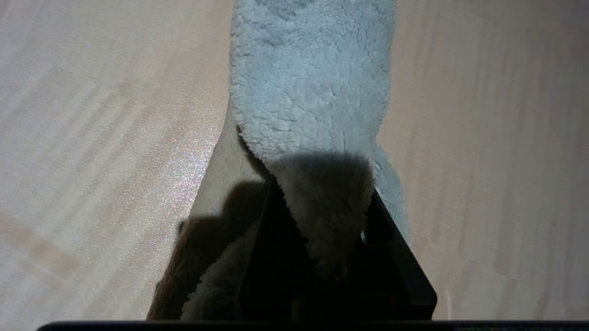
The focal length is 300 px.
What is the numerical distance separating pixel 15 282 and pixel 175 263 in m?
0.052

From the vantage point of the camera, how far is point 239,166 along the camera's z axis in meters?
0.117

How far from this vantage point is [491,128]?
0.474 feet

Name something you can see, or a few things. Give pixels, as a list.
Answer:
- fluffy pale blue-grey cloth (313,82)

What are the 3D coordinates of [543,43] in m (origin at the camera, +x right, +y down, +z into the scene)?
(0.133, -0.066, 0.158)

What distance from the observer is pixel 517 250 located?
137 millimetres

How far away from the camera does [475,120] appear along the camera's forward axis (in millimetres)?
143

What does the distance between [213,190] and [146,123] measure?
38mm

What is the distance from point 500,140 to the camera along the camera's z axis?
0.144 metres

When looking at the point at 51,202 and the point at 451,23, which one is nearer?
the point at 51,202

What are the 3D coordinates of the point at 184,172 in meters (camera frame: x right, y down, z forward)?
(-0.044, 0.002, 0.117)

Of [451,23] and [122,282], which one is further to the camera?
[451,23]

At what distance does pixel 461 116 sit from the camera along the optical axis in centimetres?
14.3

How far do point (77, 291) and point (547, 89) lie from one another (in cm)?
23.1

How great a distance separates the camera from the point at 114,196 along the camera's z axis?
0.366 ft

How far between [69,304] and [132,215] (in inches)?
1.41

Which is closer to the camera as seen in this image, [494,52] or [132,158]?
[132,158]

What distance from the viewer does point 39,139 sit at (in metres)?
0.110
